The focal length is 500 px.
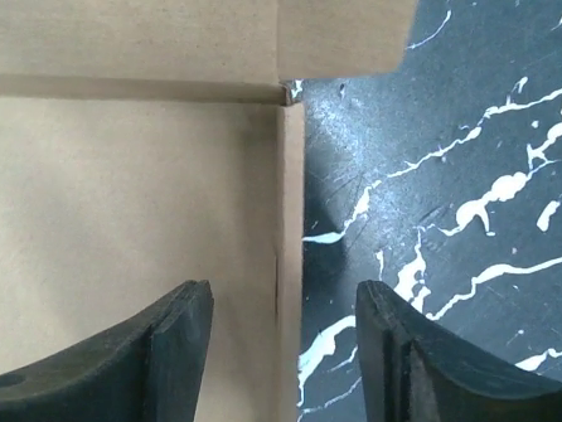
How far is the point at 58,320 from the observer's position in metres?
0.162

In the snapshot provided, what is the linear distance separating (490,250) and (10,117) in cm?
16.2

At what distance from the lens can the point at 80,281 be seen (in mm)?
160

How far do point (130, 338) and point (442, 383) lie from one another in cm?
5.8

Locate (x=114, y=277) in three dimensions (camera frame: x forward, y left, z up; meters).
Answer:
(0.160, 0.053, -0.021)

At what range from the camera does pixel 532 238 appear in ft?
0.576

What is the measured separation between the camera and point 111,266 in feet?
0.523

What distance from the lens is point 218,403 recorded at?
0.566 ft

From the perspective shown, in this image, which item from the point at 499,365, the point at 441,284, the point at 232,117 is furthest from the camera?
the point at 441,284

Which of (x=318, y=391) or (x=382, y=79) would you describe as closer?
(x=382, y=79)

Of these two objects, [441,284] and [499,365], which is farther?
[441,284]

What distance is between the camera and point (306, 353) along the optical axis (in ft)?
0.590

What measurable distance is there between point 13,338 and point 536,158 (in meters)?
0.187

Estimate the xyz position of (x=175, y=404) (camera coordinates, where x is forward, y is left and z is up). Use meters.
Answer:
(0.118, 0.025, -0.047)

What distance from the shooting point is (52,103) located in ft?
0.486

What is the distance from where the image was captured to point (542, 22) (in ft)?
0.527

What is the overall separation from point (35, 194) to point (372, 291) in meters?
0.105

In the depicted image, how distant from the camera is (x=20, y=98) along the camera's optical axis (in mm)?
147

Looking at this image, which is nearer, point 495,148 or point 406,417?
point 406,417

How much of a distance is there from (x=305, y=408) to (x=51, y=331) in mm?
94

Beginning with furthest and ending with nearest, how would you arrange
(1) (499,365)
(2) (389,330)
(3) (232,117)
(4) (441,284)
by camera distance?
1. (4) (441,284)
2. (3) (232,117)
3. (2) (389,330)
4. (1) (499,365)

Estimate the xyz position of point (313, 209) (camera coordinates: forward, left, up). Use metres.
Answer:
(0.169, -0.011, 0.000)

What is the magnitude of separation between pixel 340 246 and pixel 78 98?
9.4cm
